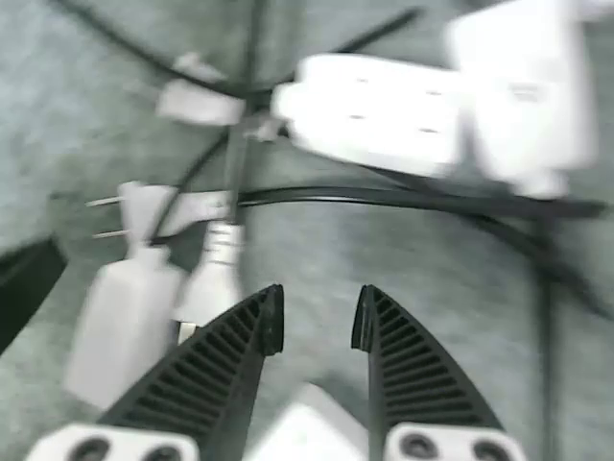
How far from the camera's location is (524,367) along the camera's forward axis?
0.152 metres

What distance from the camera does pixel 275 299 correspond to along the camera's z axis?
0.121 m

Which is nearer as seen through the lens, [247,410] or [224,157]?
[247,410]

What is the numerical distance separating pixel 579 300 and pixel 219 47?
0.157m

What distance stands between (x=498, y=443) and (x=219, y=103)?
134mm

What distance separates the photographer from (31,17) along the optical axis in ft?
0.574

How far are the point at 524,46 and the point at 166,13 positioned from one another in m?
0.128

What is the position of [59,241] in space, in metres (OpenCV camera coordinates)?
(-0.105, 0.004, 0.177)

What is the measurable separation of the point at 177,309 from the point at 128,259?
2.6cm

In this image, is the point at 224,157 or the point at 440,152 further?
the point at 224,157

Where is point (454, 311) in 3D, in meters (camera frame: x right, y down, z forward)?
(0.049, 0.029, 0.155)

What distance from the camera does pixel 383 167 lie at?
0.142 m

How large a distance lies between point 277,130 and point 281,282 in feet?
0.188

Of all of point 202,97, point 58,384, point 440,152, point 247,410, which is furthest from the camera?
point 58,384

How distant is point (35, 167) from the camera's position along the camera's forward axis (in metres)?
0.178

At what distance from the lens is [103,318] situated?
0.480 feet

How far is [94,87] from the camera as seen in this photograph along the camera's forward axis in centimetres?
17.2

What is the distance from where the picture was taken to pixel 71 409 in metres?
0.179

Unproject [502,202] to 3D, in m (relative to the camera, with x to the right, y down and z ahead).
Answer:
(0.062, -0.010, 0.146)

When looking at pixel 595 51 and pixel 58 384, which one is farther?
pixel 58 384

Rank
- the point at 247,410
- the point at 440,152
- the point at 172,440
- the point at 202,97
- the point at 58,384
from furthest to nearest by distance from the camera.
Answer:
the point at 58,384, the point at 202,97, the point at 440,152, the point at 247,410, the point at 172,440

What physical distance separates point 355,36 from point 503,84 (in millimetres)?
56

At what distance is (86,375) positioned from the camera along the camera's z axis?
14.8 centimetres
